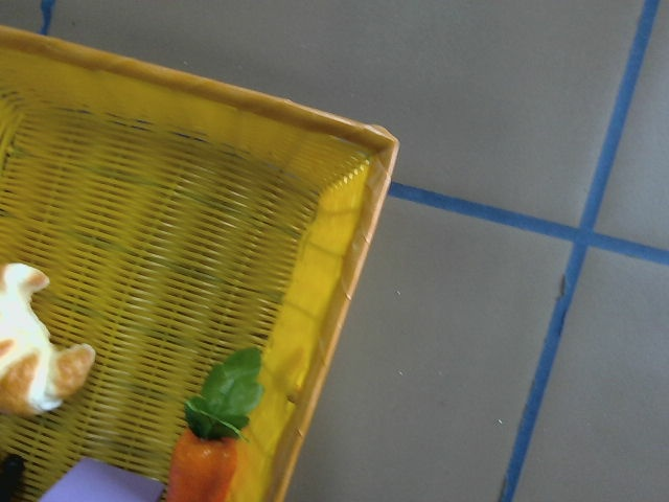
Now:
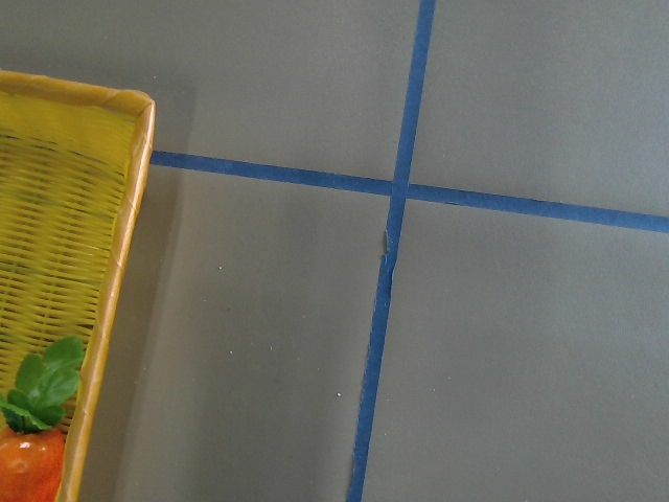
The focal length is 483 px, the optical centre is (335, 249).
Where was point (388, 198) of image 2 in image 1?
[571, 243]
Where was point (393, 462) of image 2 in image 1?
[541, 486]
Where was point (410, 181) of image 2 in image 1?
[594, 230]
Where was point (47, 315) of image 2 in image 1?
[223, 322]
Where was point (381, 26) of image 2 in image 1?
[586, 71]
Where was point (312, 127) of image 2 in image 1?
[505, 164]
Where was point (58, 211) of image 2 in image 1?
[243, 221]
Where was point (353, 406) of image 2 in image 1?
[512, 433]
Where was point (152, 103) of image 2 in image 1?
[396, 141]
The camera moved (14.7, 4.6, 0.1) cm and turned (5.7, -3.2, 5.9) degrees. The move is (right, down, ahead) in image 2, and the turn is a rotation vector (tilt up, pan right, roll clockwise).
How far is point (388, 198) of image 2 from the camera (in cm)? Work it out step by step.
Match in image 1: (571, 243)
Lens distortion: small
With the camera's turn undone = (571, 243) rotated by (-5.7, 3.2, -5.9) degrees = (606, 265)
Disparity in x = 606 - 388 = 218 px
Pixels from centre = 606 - 335 = 271 px
Depth = (focal length * move right - pixels from centre * move ahead) / disparity = (483 * 14.7 - 271 * 0.1) / 218 = (7100.1 - 27.1) / 218 = 7073 / 218 = 32.4 cm
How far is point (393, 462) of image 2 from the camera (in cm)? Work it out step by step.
Match in image 1: (541, 486)
Lens distortion: small
With the camera's turn undone = (541, 486) rotated by (-5.7, 3.2, -5.9) degrees = (614, 530)
Disparity in x = 614 - 393 = 221 px
Pixels from centre = 614 - 335 = 279 px
Depth = (focal length * move right - pixels from centre * move ahead) / disparity = (483 * 14.7 - 279 * 0.1) / 221 = (7100.1 - 27.9) / 221 = 7072.2 / 221 = 32.0 cm
